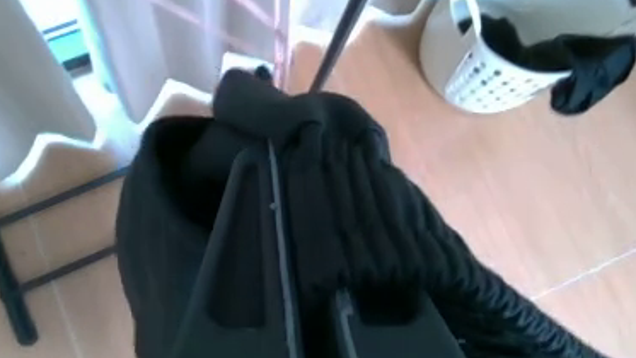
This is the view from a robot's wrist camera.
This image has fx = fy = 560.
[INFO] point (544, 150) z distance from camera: 151 centimeters
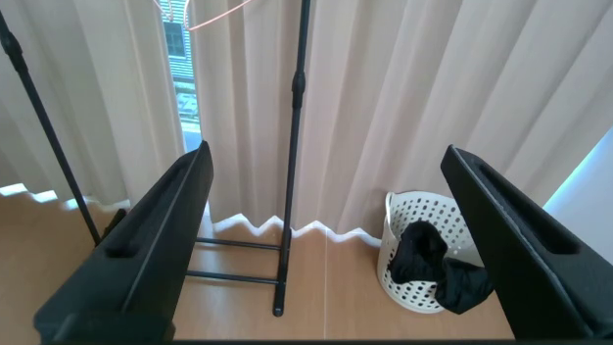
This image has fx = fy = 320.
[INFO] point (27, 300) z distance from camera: 111 centimeters
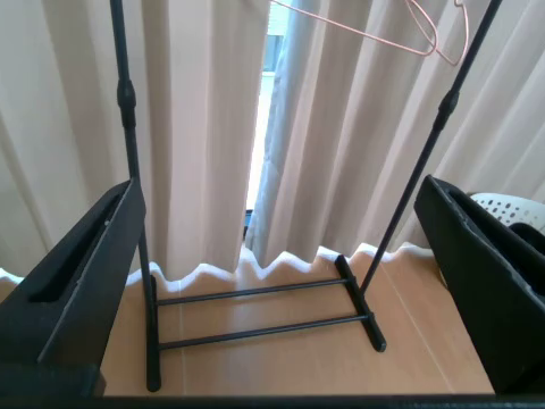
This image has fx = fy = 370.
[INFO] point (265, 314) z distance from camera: 132 centimeters
